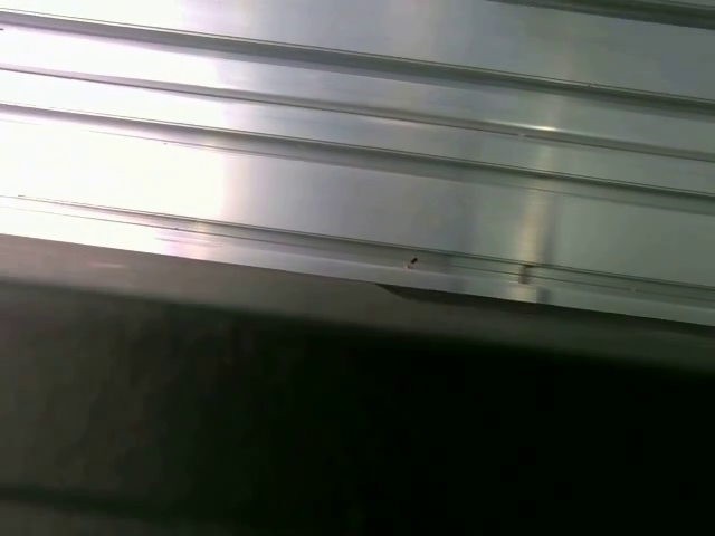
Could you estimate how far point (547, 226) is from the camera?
0.642 ft

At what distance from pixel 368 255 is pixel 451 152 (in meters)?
0.06

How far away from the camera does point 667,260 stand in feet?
0.64

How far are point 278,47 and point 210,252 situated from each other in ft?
0.31

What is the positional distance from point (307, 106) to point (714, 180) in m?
0.18

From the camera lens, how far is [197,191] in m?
0.20

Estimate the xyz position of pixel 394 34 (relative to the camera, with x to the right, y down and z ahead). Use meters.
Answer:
(0.016, -0.102, 0.187)

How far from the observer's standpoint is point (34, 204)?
7.79 inches

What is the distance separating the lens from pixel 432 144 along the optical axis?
0.19 meters

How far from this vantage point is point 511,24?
18.7cm

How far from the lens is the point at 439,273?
0.649 ft

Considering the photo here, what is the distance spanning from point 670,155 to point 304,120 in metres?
0.16

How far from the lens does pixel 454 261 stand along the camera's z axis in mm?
198

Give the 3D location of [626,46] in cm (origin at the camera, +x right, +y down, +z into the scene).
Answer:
(11.6, -9.8, 18.8)

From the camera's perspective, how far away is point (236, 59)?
0.623 feet

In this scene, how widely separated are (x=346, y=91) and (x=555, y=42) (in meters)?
0.09

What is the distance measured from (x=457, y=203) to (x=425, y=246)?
0.02 m

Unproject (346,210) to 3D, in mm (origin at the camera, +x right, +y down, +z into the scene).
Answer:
(-4, -28, 197)
